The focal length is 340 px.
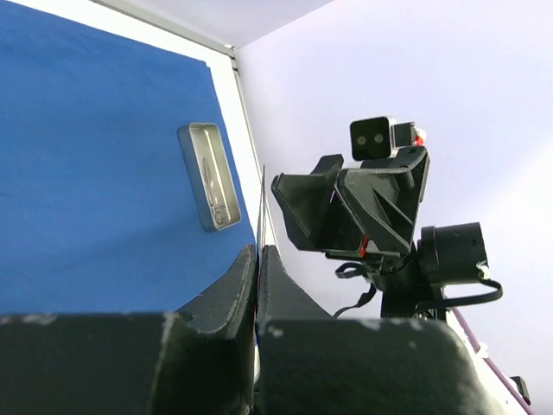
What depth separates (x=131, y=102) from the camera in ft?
1.747

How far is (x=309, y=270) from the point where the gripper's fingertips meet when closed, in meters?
0.762

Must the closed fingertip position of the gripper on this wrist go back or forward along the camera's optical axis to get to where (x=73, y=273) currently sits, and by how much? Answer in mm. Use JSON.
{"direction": "forward", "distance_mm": 257}

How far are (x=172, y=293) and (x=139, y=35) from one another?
441 mm

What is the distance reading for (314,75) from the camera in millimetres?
811

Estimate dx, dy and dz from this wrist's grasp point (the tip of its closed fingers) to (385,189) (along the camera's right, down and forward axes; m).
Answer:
(0.089, -0.033, 0.107)

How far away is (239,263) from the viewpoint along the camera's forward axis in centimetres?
11.7

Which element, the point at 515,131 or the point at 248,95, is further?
the point at 248,95

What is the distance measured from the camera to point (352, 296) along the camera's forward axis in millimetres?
857

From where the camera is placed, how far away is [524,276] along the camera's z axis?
2.246ft

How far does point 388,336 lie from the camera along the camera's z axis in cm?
3.2

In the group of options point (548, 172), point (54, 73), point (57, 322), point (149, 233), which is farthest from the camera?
point (548, 172)

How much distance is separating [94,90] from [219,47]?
41.4cm

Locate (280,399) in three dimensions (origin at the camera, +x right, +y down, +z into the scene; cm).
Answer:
(0.0, 1.6, 2.9)

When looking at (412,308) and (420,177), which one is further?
(412,308)

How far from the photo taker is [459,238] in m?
0.305

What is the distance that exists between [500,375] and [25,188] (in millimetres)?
592

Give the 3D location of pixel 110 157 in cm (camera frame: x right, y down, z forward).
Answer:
(-23.5, -7.6, 48.2)

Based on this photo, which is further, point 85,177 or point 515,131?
point 515,131

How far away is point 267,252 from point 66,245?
0.374m

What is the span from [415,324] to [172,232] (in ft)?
1.826

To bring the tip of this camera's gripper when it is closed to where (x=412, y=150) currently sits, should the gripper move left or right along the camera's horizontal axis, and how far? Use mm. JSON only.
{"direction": "right", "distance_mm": 123}

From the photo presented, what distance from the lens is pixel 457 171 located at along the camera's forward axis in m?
0.709

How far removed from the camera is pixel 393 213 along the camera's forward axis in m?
0.254

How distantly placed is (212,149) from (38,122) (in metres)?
0.328

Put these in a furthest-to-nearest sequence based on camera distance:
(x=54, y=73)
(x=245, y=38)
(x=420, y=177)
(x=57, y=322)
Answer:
1. (x=245, y=38)
2. (x=54, y=73)
3. (x=420, y=177)
4. (x=57, y=322)

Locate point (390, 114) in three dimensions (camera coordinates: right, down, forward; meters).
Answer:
(0.257, -0.214, 0.750)
